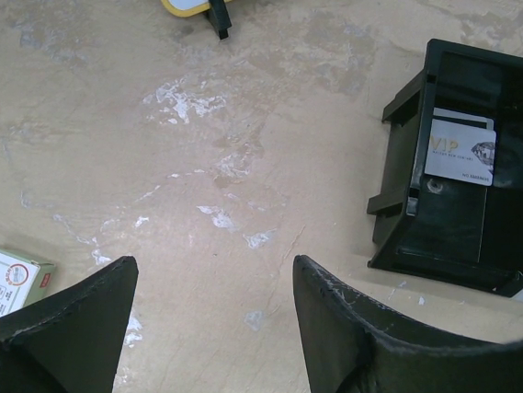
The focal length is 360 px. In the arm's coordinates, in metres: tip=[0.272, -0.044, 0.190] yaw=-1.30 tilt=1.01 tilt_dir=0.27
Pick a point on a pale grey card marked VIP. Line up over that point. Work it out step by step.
Pale grey card marked VIP: at (460, 154)
Spot straight below the gripper: (221, 267)
Error right in the picture: about 0.222 m
Error up in the picture: about 0.102 m
Picture right, in the arm's axes = (cos(yaw), sin(yaw)) = (cos(-1.30), sin(-1.30)) = (0.267, -0.964)
Picture up, in the arm's axes = (-sin(yaw), cos(yaw)) = (0.964, 0.267)
Move = error right * picture right + error up * picture up = 0.222 * (0.267, -0.964) + 0.102 * (0.964, 0.267) = (0.158, -0.187) m
New position = tip + move = (0.272, -0.044) + (0.158, -0.187) = (0.430, -0.231) m
Distance to move = sqrt(0.158^2 + (-0.187)^2) = 0.245 m
Lined up before the move (within 0.02 m)? 0.245 >= 0.02, so no
